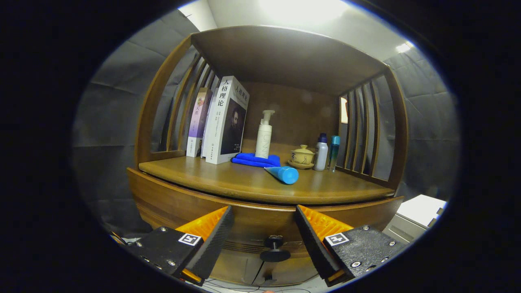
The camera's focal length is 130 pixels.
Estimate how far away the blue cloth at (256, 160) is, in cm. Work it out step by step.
Actual span ≈ 12.8 cm
Edge pixels: (232, 158), (279, 162)
Apparent span = sqrt((279 - 232)^2 + (162 - 158)^2) = 47 px
Distance = focal length * actual span / apparent span = 130 * 12.8 / 47 = 35.4 cm
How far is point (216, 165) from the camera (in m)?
0.284
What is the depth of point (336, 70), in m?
0.284
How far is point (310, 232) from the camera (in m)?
0.086
